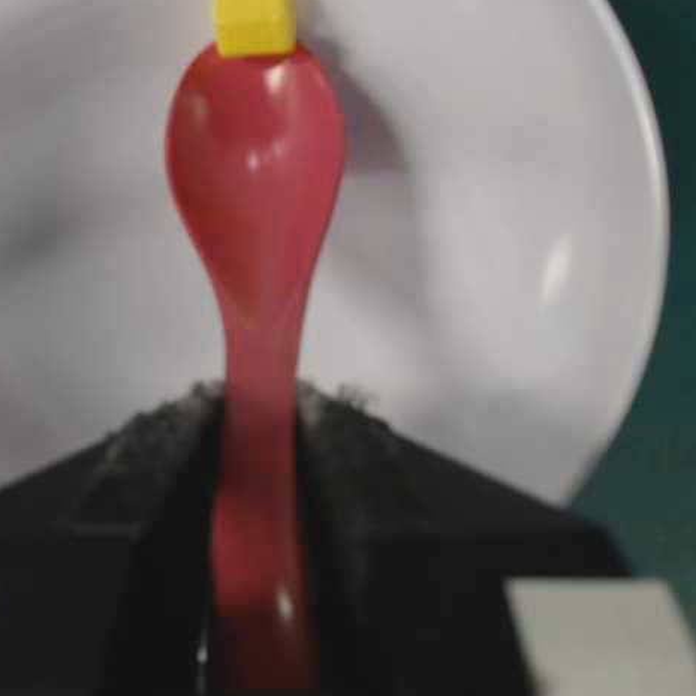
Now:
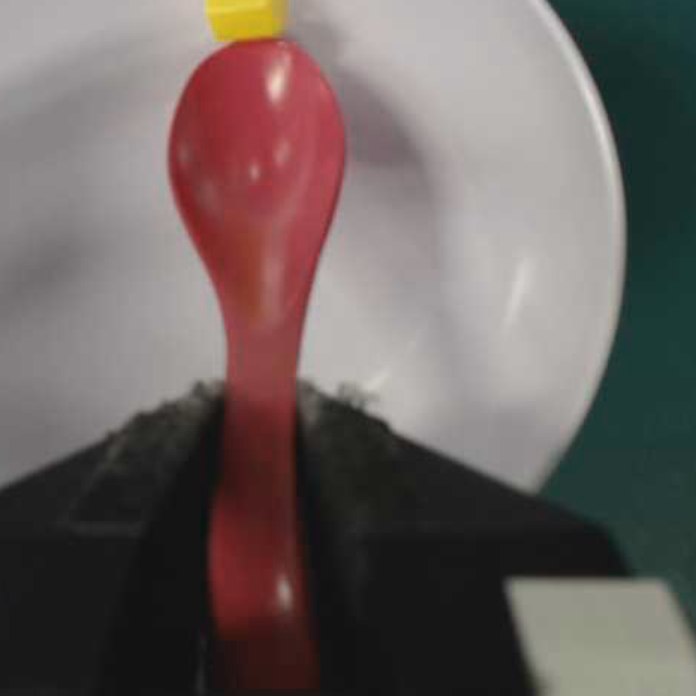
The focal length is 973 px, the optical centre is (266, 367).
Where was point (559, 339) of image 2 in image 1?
[589, 342]
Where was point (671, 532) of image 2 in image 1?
[689, 525]
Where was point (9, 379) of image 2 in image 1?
[5, 366]
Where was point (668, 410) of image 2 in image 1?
[692, 401]
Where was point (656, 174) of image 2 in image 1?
[690, 151]
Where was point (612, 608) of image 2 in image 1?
on the gripper
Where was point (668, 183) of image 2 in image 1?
out of view
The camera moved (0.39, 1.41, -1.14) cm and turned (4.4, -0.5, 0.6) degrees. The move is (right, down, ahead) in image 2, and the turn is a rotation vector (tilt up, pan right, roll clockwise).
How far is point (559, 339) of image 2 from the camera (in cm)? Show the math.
Same point in image 1: (589, 342)
Lens distortion: small
Corrected for the turn = (589, 342) rotated by (-4.4, 0.5, -0.6) degrees = (599, 413)
Parallax in y = 413 - 339 = 74 px
Pixels from centre = 413 - 367 = 46 px
Depth = (focal length × move down - pixels from centre × move ahead) / parallax = (973 × 1.41 - 46 × (-1.14)) / 74 = (1371.93 - (-52.44)) / 74 = 1424.37 / 74 = 19.2 cm
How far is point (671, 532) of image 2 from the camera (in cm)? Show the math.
Same point in image 1: (689, 525)
Lens distortion: small
Corrected for the turn = (689, 525) rotated by (-4.4, 0.5, -0.6) degrees = (708, 599)
Parallax in y = 599 - 532 = 67 px
Pixels from centre = 599 - 367 = 232 px
Depth = (focal length × move down - pixels from centre × move ahead) / parallax = (973 × 1.41 - 232 × (-1.14)) / 67 = (1371.93 - (-264.48)) / 67 = 1636.41 / 67 = 24.4 cm
